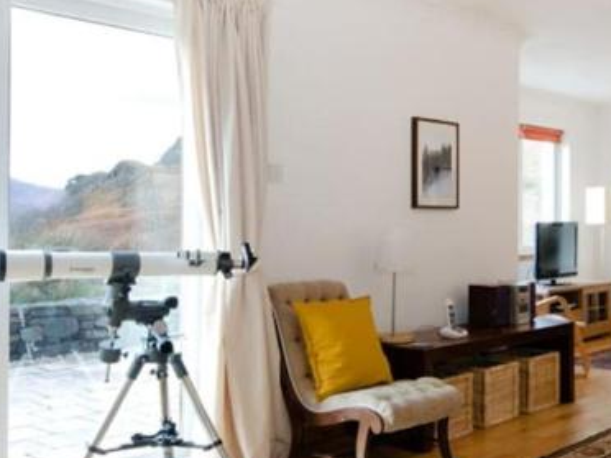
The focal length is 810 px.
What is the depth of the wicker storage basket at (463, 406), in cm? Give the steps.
Edges: (457, 373), (465, 437)
Real size ≈ 35.3 cm
Apparent size = √((465 − 457)² + (437 − 373)²) = 64 px
Depth = focal length × real size / apparent size = 810 × 35.3 / 64 = 446.8 cm
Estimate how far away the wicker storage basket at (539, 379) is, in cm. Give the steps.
Edges: (539, 354), (539, 411)
Real size ≈ 34.7 cm
Apparent size = 411 − 354 = 57 px
Depth = focal length × real size / apparent size = 810 × 34.7 / 57 = 493.1 cm
